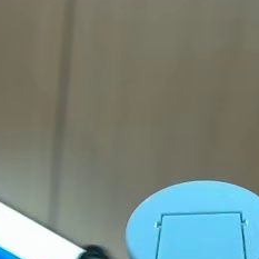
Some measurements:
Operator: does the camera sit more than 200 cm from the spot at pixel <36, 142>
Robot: No
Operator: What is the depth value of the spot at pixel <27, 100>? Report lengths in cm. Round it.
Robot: Close to 75 cm.
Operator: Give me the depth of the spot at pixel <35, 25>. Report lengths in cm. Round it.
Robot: 70 cm.
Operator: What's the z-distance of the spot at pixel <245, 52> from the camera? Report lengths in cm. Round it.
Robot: Depth: 50 cm.
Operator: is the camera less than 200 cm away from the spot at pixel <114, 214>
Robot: Yes
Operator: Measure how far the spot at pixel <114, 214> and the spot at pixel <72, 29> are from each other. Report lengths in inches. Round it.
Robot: Approximately 11 in.
